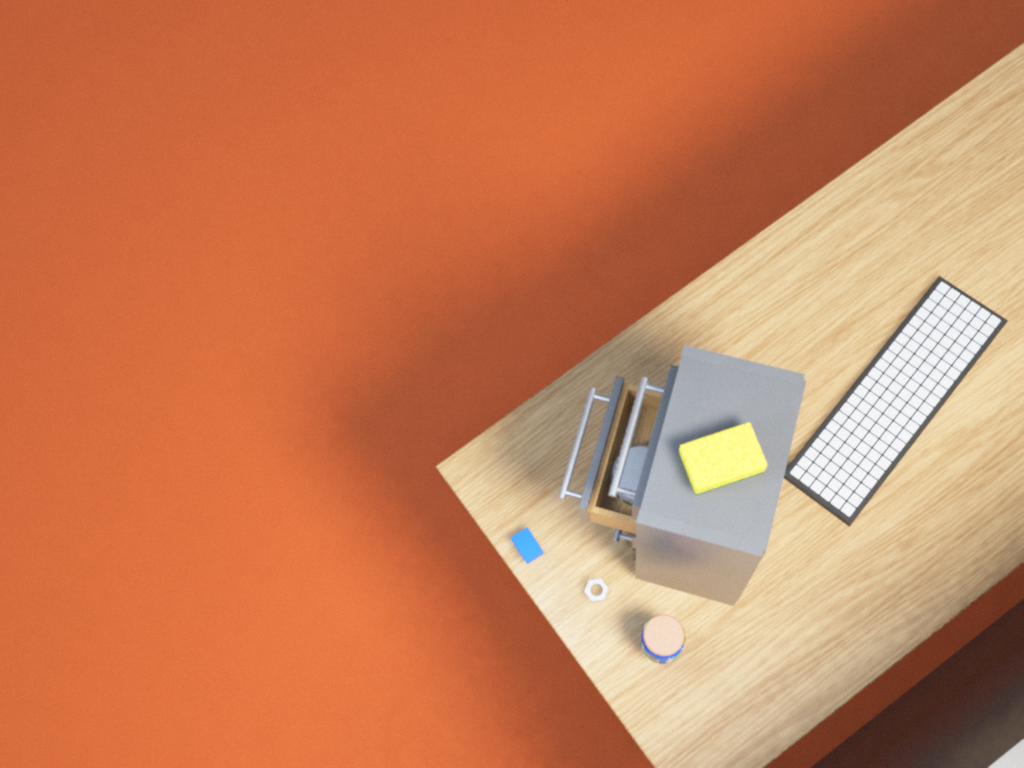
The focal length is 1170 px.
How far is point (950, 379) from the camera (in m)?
1.859
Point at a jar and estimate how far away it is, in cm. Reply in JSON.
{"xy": [663, 639], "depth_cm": 168.3}
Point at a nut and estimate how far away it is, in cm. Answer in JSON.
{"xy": [591, 585], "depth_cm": 180.8}
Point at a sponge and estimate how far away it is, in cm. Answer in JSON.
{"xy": [722, 458], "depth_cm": 141.3}
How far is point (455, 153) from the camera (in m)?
3.070
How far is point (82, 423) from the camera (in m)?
2.924
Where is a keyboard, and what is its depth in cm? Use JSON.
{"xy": [893, 400], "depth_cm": 186.0}
